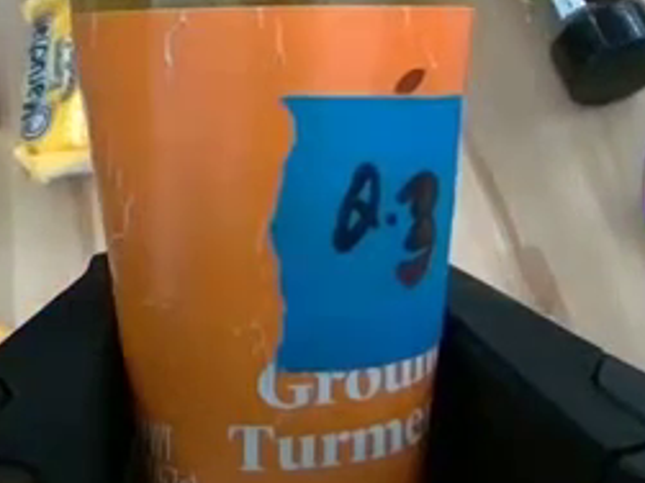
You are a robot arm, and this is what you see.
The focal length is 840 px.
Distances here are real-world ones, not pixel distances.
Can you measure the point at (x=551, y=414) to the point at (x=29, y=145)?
about 36.8 cm

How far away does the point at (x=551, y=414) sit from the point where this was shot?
about 7.7 cm

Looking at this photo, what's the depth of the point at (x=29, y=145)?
about 40.0 cm

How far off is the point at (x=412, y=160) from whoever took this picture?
about 7.5 cm

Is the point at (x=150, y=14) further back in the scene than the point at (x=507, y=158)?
no

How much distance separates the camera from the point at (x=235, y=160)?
about 7.0 cm

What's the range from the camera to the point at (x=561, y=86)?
about 39.0 cm

